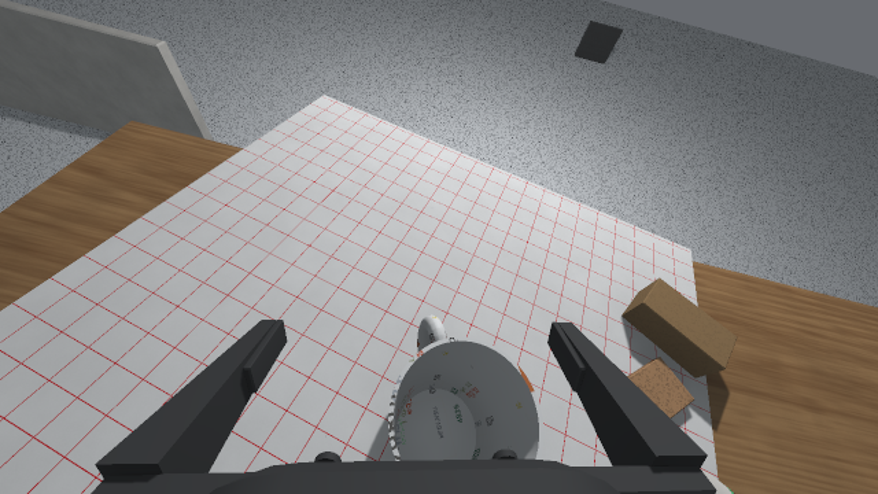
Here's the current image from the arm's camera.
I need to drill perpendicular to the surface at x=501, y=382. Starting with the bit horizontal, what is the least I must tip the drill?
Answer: approximately 4 deg
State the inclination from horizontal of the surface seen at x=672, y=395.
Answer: approximately 0 deg
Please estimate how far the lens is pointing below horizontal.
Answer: approximately 53 deg
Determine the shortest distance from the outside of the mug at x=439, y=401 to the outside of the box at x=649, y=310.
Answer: approximately 17.8 cm
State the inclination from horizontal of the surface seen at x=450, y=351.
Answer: approximately 86 deg
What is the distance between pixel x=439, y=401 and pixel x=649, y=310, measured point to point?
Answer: approximately 20.5 cm
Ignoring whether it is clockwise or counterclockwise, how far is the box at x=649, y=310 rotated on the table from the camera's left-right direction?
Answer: approximately 47 deg
